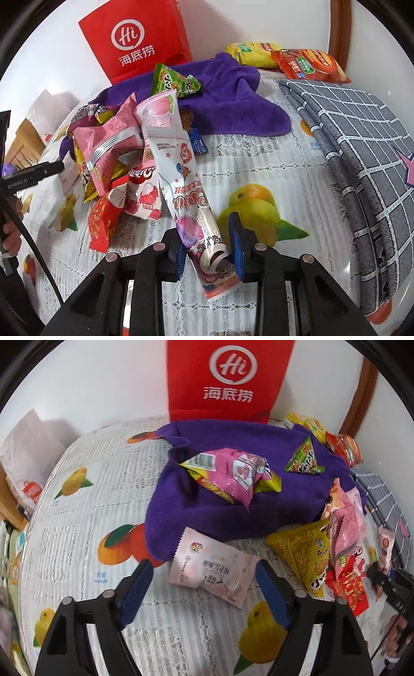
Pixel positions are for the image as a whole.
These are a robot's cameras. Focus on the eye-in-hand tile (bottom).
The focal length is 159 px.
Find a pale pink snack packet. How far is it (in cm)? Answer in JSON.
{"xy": [212, 567], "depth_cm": 12.8}
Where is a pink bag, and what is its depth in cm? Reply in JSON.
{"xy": [233, 472], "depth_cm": 13.9}
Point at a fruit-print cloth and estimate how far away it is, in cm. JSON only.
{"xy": [78, 521], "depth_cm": 16.2}
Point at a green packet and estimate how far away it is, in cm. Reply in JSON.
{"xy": [302, 462], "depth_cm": 21.1}
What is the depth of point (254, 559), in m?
0.147
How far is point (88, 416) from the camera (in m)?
0.273
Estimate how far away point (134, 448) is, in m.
0.250
